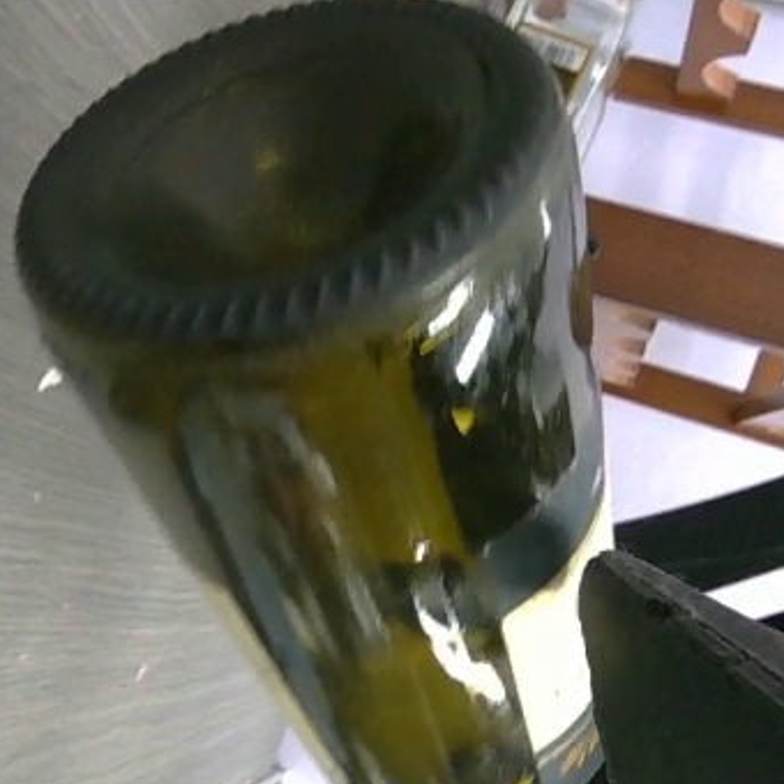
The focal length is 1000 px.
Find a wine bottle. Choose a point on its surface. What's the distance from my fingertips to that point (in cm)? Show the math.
Where the fingertips would meet: at (275, 573), depth ≈ 14.9 cm
Wine bottle: at (303, 217), depth ≈ 12.0 cm
Ahead = object depth - fingertip depth = 12.0 - 14.9 = -2.9 cm
Right of the fingertips ≈ 0.4 cm
Down from the fingertips ≈ -4.6 cm
Distance = sqrt(ahead^2 + right^2 + down^2) = sqrt((-2.9)^2 + 0.4^2 + (-4.6)^2) = 5.5 cm
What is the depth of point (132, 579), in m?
0.384
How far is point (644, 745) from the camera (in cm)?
11.9
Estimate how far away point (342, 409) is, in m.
0.109
